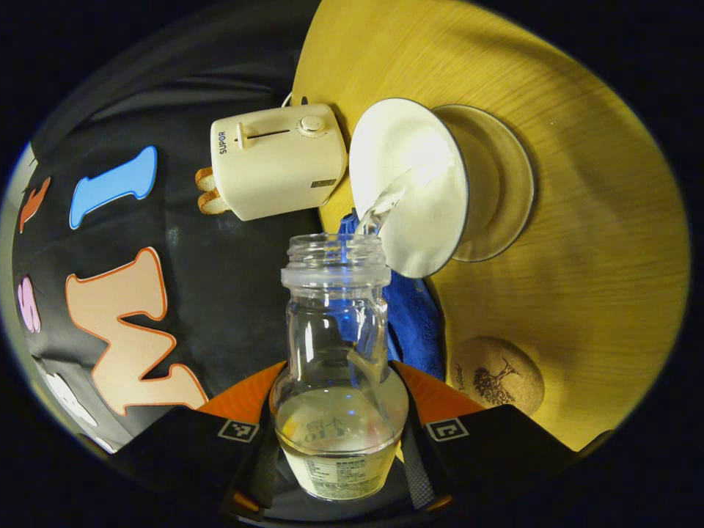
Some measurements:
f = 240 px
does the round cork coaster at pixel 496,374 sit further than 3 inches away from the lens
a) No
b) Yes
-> b) Yes
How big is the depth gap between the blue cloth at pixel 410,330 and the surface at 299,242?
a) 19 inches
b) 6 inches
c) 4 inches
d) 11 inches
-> b) 6 inches
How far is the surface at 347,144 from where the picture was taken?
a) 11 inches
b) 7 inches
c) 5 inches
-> a) 11 inches
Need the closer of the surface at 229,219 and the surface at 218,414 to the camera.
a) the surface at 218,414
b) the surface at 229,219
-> a) the surface at 218,414
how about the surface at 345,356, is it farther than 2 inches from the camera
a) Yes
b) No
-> a) Yes
